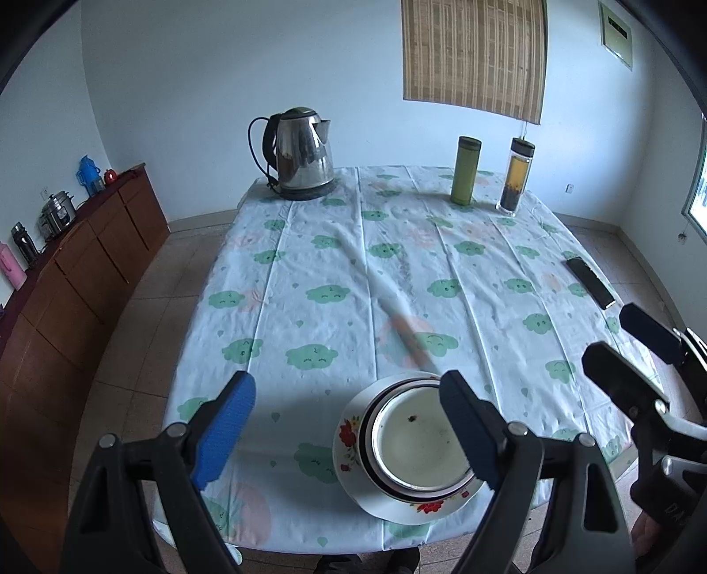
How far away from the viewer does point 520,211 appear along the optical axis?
643mm

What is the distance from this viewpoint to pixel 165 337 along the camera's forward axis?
137.5cm

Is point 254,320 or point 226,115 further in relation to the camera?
point 226,115

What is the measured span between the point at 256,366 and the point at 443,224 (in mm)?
497

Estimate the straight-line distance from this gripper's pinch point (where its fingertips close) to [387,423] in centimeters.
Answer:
16.0

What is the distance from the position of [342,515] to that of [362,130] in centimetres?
203.7

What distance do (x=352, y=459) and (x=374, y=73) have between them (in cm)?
200.2

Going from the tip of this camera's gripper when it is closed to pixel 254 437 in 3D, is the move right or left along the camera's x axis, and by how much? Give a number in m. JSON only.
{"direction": "left", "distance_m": 0.116}

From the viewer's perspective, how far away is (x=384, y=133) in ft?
5.451

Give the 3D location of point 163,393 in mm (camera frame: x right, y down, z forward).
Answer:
(-975, 487, 1146)

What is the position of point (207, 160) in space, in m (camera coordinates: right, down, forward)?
(-1.103, -1.126, 1.741)

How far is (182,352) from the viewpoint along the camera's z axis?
385mm

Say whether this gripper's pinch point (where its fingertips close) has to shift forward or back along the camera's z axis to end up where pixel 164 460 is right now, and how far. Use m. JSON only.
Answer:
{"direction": "back", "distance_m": 0.075}

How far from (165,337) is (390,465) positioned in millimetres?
1623

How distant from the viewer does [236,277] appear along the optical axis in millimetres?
496

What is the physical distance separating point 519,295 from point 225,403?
20.04 inches

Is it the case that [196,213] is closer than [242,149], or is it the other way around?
[242,149]

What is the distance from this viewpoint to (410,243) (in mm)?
541

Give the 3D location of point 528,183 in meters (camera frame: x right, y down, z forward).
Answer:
(1.623, -1.053, 1.829)

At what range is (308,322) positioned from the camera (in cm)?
41.8

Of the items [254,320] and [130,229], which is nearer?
[254,320]

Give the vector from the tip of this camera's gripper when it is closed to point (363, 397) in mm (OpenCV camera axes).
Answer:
(20, 73, 162)

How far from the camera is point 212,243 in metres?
1.974

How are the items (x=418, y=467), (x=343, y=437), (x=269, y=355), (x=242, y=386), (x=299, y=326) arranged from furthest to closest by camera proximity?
(x=299, y=326)
(x=269, y=355)
(x=343, y=437)
(x=418, y=467)
(x=242, y=386)

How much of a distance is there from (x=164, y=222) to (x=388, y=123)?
2133 mm

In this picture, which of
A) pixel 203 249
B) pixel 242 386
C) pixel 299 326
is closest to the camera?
pixel 242 386

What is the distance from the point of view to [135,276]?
1.693 metres
